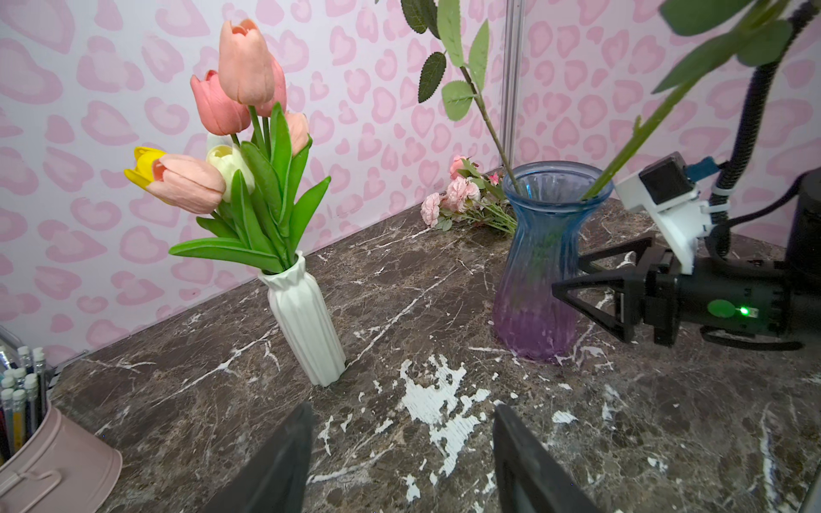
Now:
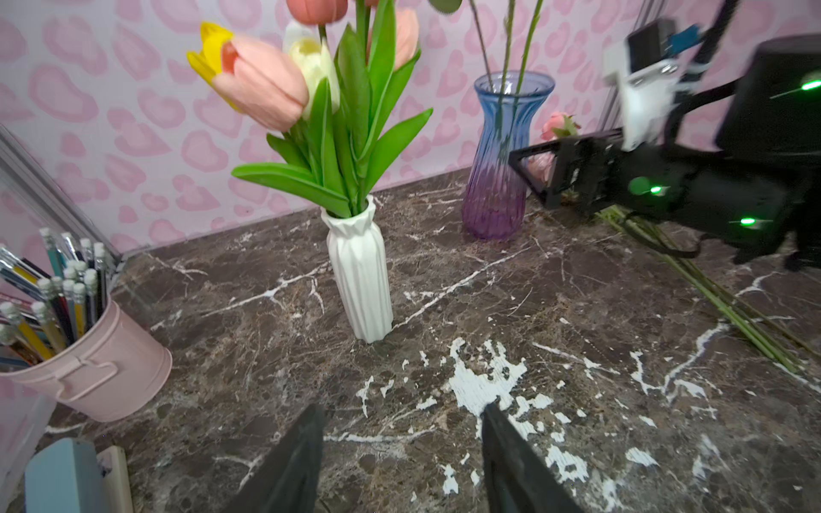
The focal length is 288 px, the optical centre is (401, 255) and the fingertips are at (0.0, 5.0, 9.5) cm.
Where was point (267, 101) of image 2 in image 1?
[191, 194]
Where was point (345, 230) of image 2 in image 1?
[280, 283]
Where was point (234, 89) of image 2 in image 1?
[164, 190]
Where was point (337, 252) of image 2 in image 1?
[277, 304]
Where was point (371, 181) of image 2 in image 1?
[295, 238]
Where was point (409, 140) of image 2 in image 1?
[318, 201]
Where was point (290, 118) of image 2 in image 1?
[211, 203]
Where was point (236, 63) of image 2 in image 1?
[164, 173]
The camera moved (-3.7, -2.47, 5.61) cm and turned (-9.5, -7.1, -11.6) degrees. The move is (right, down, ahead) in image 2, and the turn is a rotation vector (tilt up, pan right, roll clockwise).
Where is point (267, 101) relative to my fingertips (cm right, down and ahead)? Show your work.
Match in image 1: (191, 194)
Lens distortion: small, but non-square pixels can throw off triangulation
Depth ≈ 14.1 cm
Right of the camera ≈ -6.5 cm
Down from the camera ≈ -7.1 cm
Offset = (right, down, depth) - fingertips = (-6.5, -7.1, 14.1) - (0.0, 5.0, 9.5) = (-6.5, -12.1, 4.6) cm
If I closed now, would that point be between the fingertips? no
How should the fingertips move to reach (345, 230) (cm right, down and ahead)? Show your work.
Match in image 1: (280, 283)
Lens distortion: small
With the camera's turn undone = (280, 283) rotated by (9.5, 7.1, 11.6) degrees = (321, 215)
Parallax in x = 321 - 345 = -24 px
Pixels from centre = 321 - 401 = -80 px
Depth = (focal length * move right - pixels from centre * move ahead) / parallax = (288 * (-3.7) - (-80) * 5.61) / (-24) = (-1065.6 - (-448.8)) / (-24) = -616.8 / (-24) = 25.7 cm
Right of the camera ≈ -5.0 cm
Down from the camera ≈ -2.1 cm
Offset = (right, down, depth) - fingertips = (-5.0, -2.1, 25.7) - (0.0, 5.0, 9.5) = (-5.0, -7.1, 16.2) cm
If I closed now, would that point be between the fingertips? no
